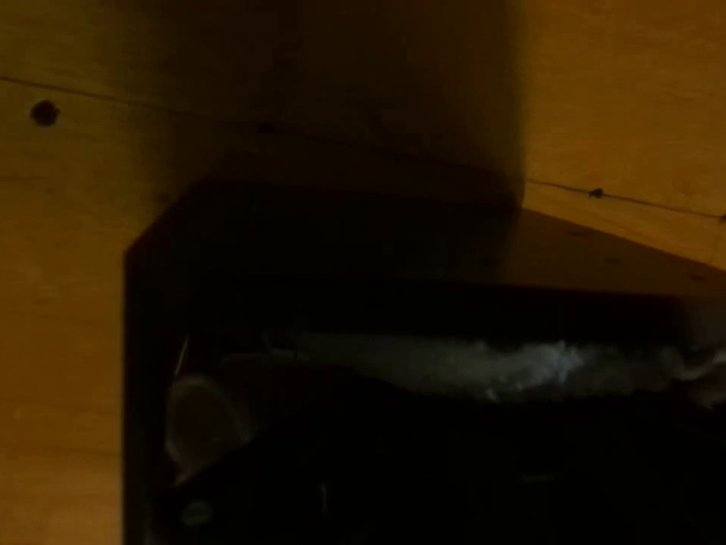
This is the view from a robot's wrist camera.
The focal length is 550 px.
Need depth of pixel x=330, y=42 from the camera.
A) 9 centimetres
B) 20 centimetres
B) 20 centimetres

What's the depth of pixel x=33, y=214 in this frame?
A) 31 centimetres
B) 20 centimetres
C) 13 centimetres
B) 20 centimetres

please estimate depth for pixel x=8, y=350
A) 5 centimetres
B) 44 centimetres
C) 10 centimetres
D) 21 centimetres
D) 21 centimetres

